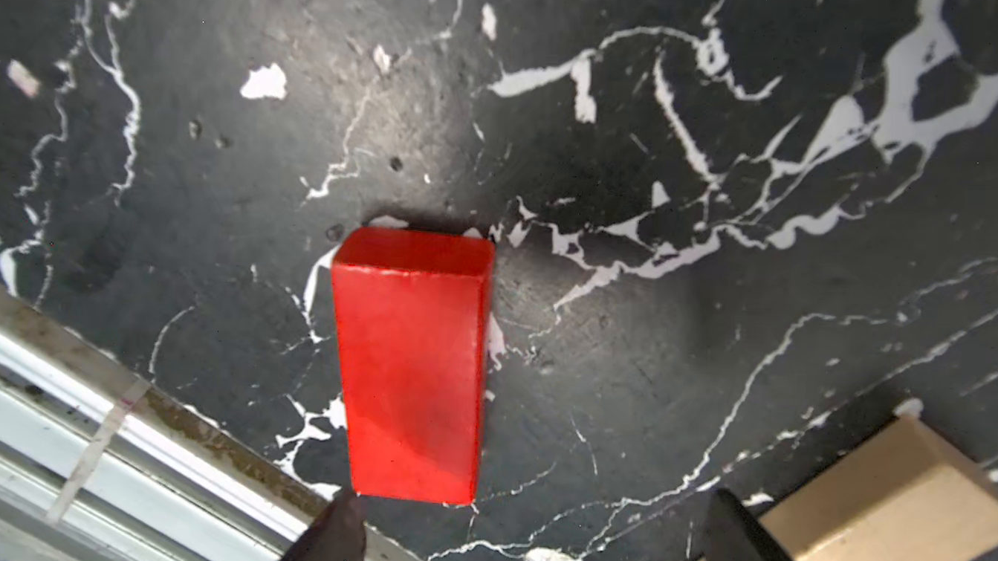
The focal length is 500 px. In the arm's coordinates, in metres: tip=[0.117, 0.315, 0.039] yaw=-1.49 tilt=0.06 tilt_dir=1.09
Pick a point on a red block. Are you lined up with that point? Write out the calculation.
Red block: at (411, 280)
Going straight down, the gripper lands at: (546, 399)
Offset right in the picture ≈ -0.025 m
Offset up in the picture ≈ 0.039 m
Picture right, in the arm's axes = (cos(yaw), sin(yaw)) = (cos(-1.49), sin(-1.49)) = (0.081, -0.997)
Picture up, in the arm's axes = (-sin(yaw), cos(yaw)) = (0.997, 0.081)
Move = offset right · picture right + offset up · picture up = -0.025 · (0.081, -0.997) + 0.039 · (0.997, 0.081) = (0.037, 0.028) m
Goal = tip + move = (0.117, 0.315) + (0.037, 0.028) = (0.154, 0.343) m
Length of the move = √(0.037² + 0.028²) = 0.046 m
Lined up (within 0.02 m)? 0.046 ≥ 0.02, so no
